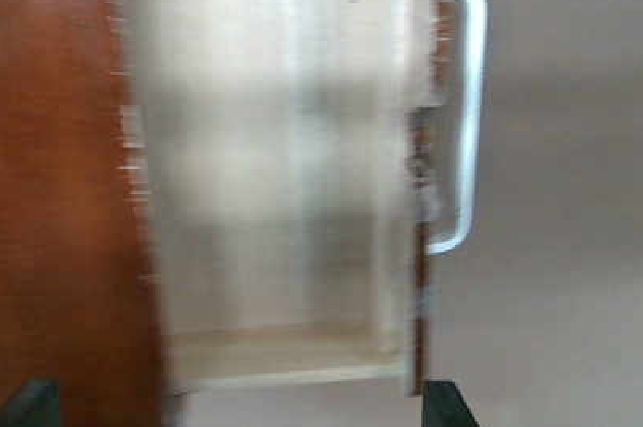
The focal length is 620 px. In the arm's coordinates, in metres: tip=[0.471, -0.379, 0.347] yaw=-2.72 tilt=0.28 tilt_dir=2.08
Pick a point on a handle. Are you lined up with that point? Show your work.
Handle: pixel (469, 43)
Spot straight below the gripper: (252, 127)
Offset right in the picture ≈ 0.170 m
Offset up in the picture ≈ 0.026 m
Picture right, in the arm's axes = (cos(yaw), sin(yaw)) = (cos(-2.72), sin(-2.72)) = (-0.912, -0.409)
Picture up, in the arm's axes = (-sin(yaw), cos(yaw)) = (0.409, -0.912)
Move = offset right × picture right + offset up × picture up = 0.170 × (-0.912, -0.409) + 0.026 × (0.409, -0.912) = (-0.144, -0.093) m
New position = tip + move = (0.471, -0.379) + (-0.144, -0.093) = (0.327, -0.472) m
Length of the move = √((-0.144)² + (-0.093)²) = 0.171 m
Lined up (within 0.02 m)? 0.171 ≥ 0.02, so no
